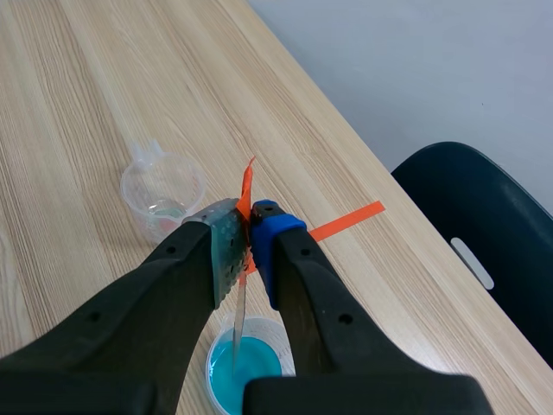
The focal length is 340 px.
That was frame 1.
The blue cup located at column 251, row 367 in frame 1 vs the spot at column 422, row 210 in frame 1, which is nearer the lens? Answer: The blue cup located at column 251, row 367 in frame 1
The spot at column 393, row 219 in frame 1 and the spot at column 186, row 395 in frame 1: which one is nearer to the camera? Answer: The spot at column 186, row 395 in frame 1
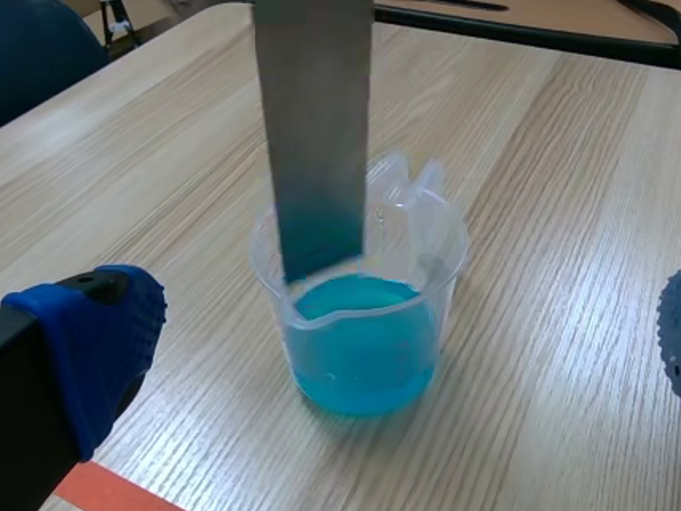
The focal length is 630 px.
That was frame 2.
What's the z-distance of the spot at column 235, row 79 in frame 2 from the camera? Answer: About 59.5 cm
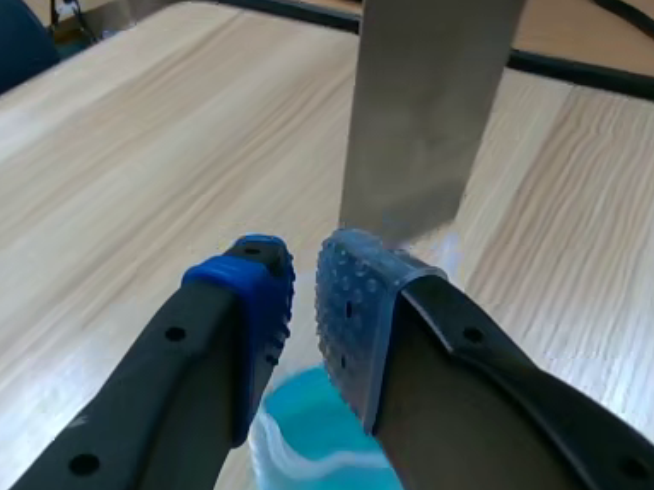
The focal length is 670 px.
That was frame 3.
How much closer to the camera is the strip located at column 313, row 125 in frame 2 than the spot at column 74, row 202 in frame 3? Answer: 20.2 cm
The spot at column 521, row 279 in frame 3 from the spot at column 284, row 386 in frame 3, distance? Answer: About 16.7 cm
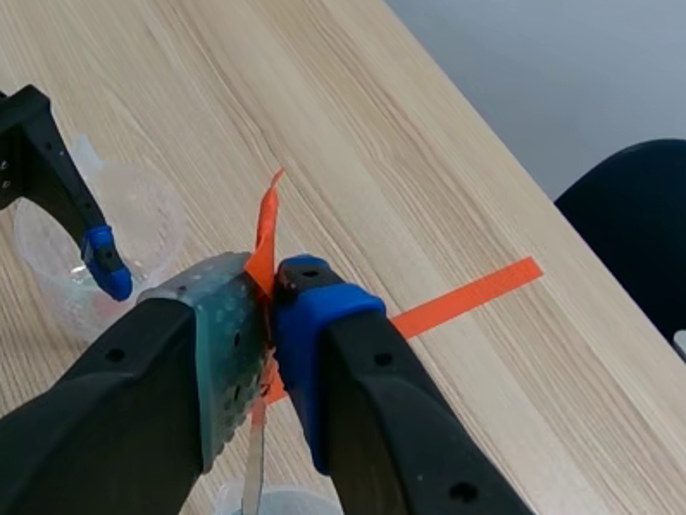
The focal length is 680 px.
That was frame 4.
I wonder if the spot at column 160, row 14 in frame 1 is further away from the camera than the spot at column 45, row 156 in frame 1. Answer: Yes
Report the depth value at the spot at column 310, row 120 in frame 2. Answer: About 22.4 cm
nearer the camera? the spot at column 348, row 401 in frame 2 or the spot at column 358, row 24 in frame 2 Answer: The spot at column 358, row 24 in frame 2
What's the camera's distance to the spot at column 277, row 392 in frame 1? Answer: About 4.3 cm
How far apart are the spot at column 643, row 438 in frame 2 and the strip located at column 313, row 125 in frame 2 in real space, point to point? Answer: About 20.8 cm
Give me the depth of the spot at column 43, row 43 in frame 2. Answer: About 63.5 cm
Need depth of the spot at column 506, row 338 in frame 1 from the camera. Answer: About 50.2 cm
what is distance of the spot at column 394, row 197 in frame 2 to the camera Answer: About 30.9 cm
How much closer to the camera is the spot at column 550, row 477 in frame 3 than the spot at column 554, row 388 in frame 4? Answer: 44.2 cm
